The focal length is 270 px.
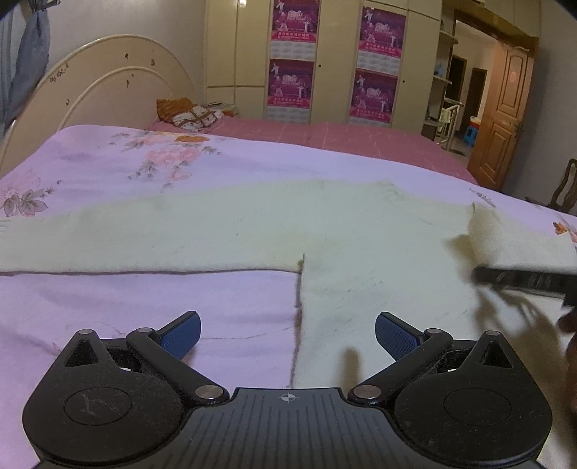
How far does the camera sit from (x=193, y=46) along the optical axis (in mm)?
1664

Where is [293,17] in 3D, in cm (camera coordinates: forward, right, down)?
(168.4, 3.5, -200.3)

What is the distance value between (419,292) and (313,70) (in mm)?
2428

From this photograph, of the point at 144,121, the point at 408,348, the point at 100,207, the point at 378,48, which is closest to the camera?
the point at 408,348

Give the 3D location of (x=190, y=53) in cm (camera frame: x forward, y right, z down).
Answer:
(166.6, -80.6, -160.2)

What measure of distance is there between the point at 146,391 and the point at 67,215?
0.291m

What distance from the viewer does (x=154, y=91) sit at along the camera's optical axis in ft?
4.356

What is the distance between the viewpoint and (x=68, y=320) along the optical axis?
14.8 centimetres

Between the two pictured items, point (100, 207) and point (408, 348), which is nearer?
point (408, 348)

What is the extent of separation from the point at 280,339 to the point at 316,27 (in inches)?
99.83

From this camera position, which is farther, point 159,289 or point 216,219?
point 216,219

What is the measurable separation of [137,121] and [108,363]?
1.632 m

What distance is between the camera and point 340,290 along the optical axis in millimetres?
197

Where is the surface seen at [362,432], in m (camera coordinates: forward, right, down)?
(0.047, 0.016, 0.040)

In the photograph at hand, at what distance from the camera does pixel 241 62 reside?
6.489 feet

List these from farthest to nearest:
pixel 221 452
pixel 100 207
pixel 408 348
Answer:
1. pixel 100 207
2. pixel 408 348
3. pixel 221 452

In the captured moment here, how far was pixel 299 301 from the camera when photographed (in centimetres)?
18.7

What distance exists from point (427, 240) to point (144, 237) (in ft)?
0.921

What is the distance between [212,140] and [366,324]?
371 millimetres

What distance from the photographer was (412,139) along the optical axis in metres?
1.685

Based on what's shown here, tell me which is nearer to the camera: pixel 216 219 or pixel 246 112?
pixel 216 219

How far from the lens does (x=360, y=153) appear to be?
1.265 m

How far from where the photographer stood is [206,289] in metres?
0.191
